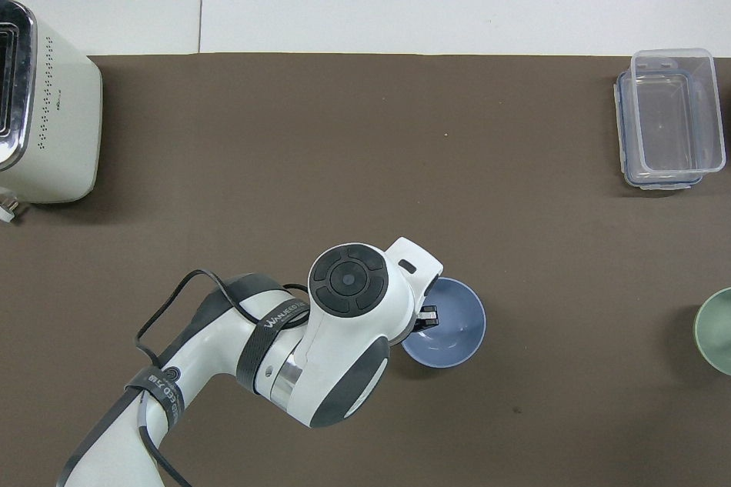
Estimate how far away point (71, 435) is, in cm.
82.9
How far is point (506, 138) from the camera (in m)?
0.89
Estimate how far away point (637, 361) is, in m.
0.84
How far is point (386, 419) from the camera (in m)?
0.84
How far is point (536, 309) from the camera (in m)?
0.85
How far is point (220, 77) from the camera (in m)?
0.89
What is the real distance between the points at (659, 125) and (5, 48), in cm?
98.7
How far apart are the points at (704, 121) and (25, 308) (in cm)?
115.5
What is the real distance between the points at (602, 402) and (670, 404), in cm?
10.9
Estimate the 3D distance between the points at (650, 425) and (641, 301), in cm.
19.8
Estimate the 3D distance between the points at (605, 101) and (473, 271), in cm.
36.7
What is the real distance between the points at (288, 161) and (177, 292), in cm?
28.1
